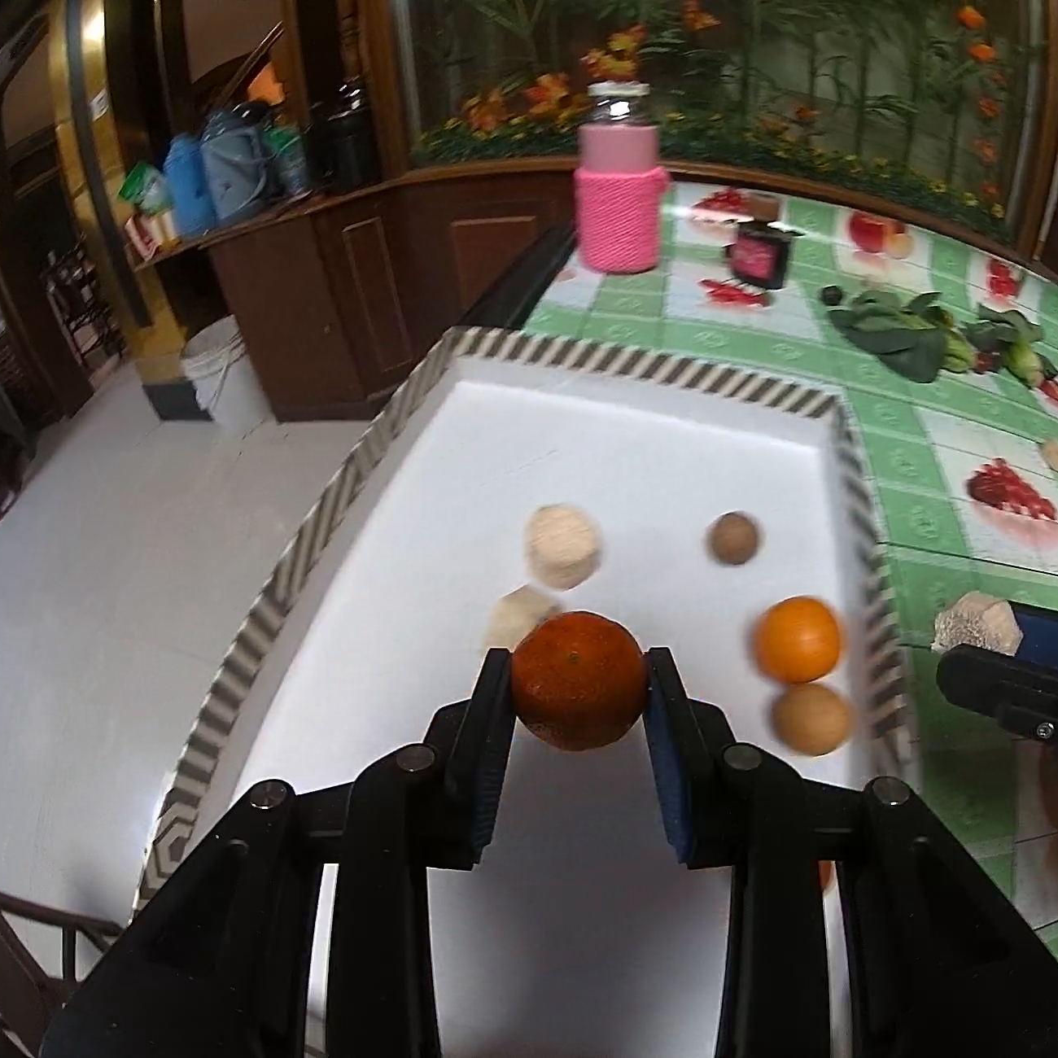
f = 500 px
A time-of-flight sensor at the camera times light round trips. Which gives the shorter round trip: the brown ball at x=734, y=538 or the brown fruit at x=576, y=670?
the brown fruit
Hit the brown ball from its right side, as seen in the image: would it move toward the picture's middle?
yes
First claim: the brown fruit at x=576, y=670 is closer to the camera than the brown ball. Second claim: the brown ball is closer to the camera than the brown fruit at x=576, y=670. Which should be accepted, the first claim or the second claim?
the first claim
